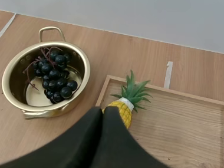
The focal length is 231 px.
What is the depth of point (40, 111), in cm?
38.3
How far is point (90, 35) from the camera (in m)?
0.603
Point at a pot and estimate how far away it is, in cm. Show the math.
Pixel: (15, 71)
Edges: (19, 108), (77, 47)
Size in the image = sqrt((77 - 19)^2 + (108 - 47)^2) = 84 px
Physical size: about 15.9 cm
Depth = focal length * physical size / size in the image = 231 * 15.9 / 84 = 43.7 cm
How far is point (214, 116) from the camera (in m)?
0.457
